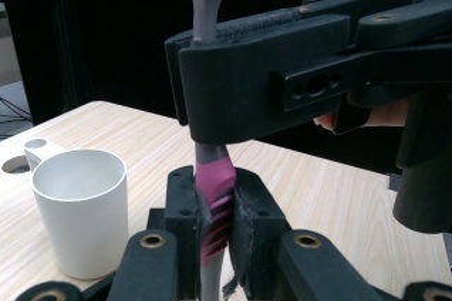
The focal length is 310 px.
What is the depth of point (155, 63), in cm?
109.2
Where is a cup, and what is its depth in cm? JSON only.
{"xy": [78, 178], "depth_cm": 28.8}
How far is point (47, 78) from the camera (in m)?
1.338
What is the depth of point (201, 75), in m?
0.087
